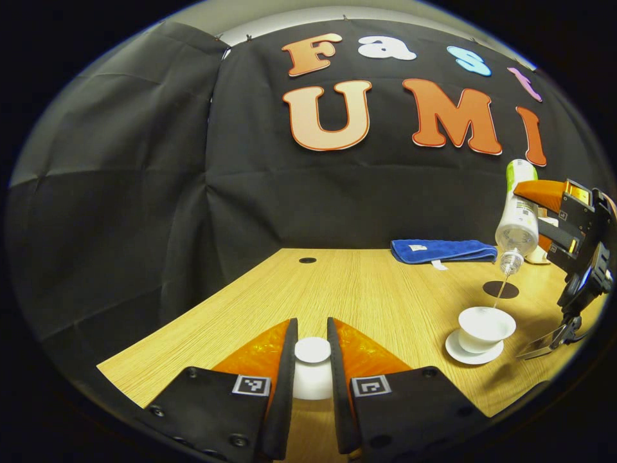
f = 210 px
I want to know how far the white saucer at (456, 350) is from the camera. Use cm. Roughly is fine.
Answer: 17 cm
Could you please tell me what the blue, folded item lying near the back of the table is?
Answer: It appears to be a folded blue cloth or towel.
how far away is pixel (208, 180) from the camera in this shot
Use cm. Roughly is fine.
Answer: 68 cm
Which is the more faraway one, the folded blue cloth at (443, 249) or the spot at (312, 350)?
Answer: the folded blue cloth
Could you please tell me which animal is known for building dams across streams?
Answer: Beavers are known for building dams across streams.
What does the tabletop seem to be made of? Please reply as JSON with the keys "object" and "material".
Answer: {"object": "tabletop", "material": "wood or wood-look laminate"}
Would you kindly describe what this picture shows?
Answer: A wide-angle view from a gripper holding a white object shows a second gripper on the right tilting a clear bottle over a white cup on a table, with colorful letters on a black curtain behind.
Please report the distance between the lens and the light wooden table at (348, 289). Use cm. Roughly is fine.
Answer: 44 cm
